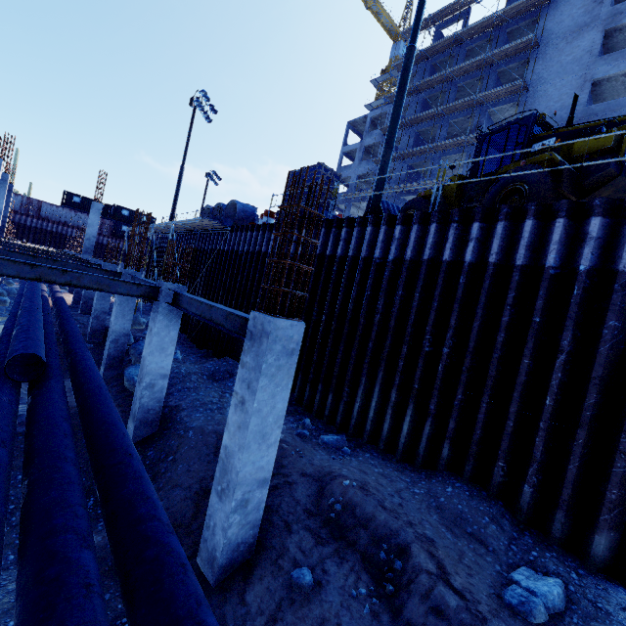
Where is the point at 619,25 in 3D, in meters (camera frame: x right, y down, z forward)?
(24.20, -22.66, 24.70)

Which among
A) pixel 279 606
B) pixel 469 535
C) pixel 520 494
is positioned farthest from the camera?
pixel 520 494

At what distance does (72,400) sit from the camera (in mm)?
9914

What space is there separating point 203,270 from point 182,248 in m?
4.59

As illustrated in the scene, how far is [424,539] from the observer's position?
4.86 m

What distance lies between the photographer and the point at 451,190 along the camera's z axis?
11.5 m

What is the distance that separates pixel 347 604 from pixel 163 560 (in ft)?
8.08

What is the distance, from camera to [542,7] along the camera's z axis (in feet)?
94.8

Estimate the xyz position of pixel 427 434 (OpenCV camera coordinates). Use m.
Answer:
(2.57, 2.73, 7.01)

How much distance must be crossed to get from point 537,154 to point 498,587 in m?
10.5

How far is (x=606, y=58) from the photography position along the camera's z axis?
81.6 ft

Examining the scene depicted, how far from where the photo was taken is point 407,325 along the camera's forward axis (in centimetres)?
779

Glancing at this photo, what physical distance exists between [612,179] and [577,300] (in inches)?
165

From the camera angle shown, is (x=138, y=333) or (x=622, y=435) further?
(x=138, y=333)

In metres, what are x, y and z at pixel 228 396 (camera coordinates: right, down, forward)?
(-2.89, 2.85, 10.68)

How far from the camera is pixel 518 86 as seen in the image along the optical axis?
2842 cm

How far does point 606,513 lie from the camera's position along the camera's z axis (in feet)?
15.8

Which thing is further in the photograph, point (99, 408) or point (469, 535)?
point (99, 408)

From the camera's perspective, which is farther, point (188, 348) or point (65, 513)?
point (188, 348)

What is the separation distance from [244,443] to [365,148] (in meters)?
48.2

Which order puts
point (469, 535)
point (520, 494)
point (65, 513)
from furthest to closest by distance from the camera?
point (520, 494) > point (469, 535) > point (65, 513)

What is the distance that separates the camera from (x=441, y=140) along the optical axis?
3453 centimetres

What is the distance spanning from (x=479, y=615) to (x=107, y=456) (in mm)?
5703
